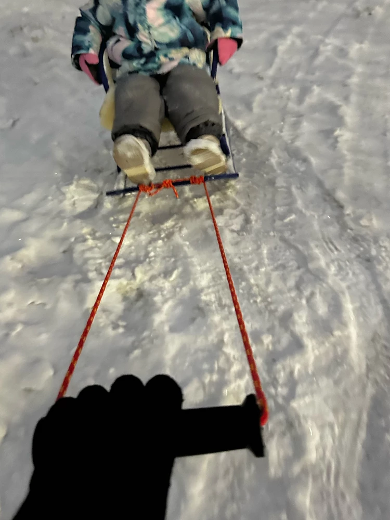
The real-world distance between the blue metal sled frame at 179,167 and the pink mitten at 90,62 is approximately 0.42 metres.
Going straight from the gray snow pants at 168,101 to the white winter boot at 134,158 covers 0.25 metres.
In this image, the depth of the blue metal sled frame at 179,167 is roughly 1.70 metres.
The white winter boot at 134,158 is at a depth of 1.49 metres.
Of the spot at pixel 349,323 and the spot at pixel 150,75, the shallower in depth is the spot at pixel 349,323.
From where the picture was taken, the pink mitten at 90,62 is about 1.57 metres away.
